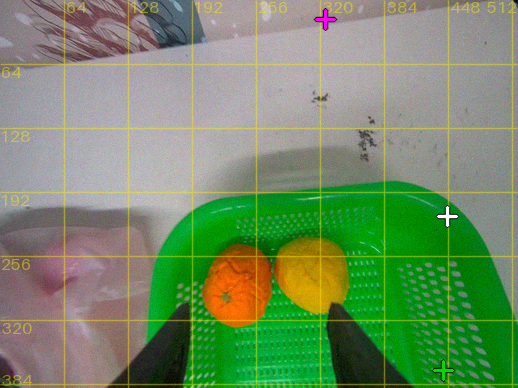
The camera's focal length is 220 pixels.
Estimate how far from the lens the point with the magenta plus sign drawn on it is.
The range from the camera to the point with the magenta plus sign drawn on it is 377 mm.
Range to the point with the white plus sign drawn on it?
The depth of the point with the white plus sign drawn on it is 175 mm.
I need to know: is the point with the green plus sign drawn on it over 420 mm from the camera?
No.
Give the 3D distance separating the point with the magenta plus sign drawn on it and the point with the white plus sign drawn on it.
The point with the magenta plus sign drawn on it and the point with the white plus sign drawn on it are 366 mm apart.
